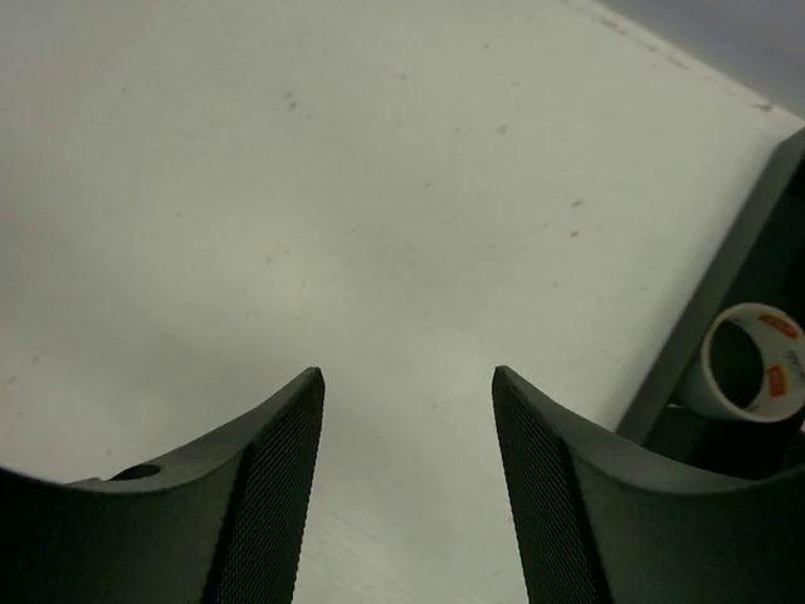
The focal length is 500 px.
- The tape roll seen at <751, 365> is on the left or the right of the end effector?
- right
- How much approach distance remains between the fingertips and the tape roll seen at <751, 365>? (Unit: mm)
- 133 millimetres
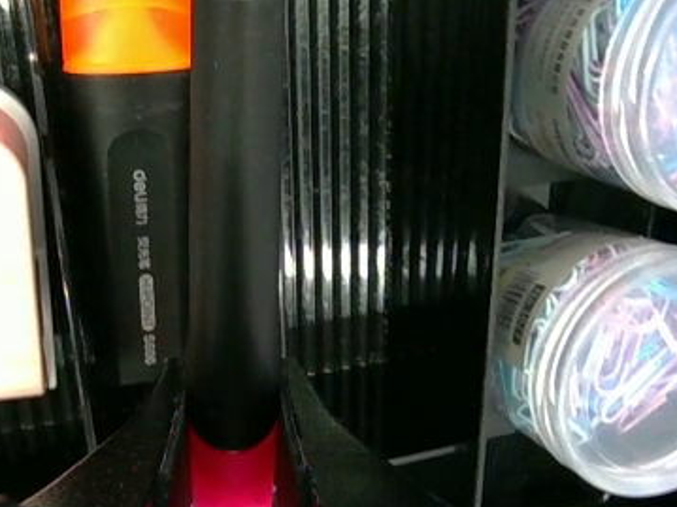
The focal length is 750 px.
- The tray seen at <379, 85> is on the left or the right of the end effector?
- right
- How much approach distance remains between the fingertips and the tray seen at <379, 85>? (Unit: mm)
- 65 millimetres
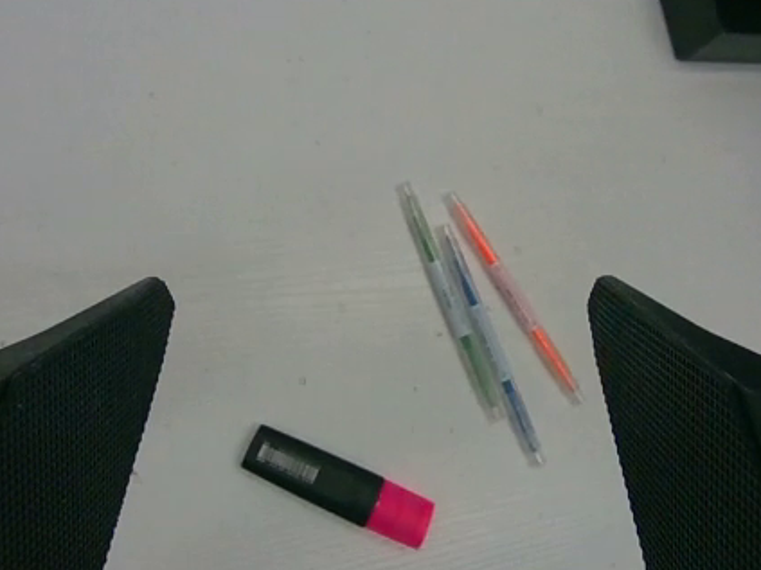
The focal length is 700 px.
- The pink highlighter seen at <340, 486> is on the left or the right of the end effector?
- left
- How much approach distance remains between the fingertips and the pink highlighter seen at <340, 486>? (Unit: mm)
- 54 millimetres
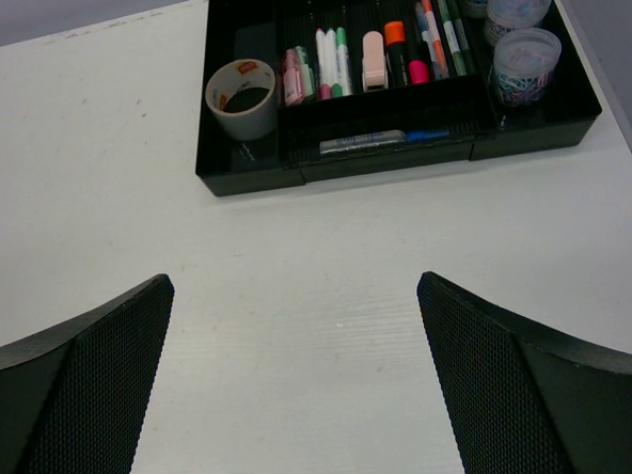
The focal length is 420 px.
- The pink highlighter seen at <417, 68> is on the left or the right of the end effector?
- right
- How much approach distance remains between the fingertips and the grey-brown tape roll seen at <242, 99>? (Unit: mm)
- 370 millimetres
